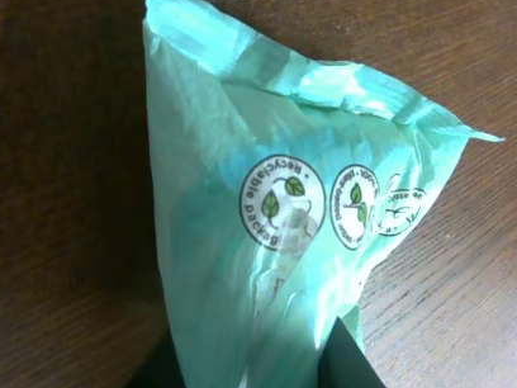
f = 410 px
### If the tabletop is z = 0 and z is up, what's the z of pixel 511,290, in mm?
about 0 mm

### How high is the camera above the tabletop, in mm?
about 83 mm

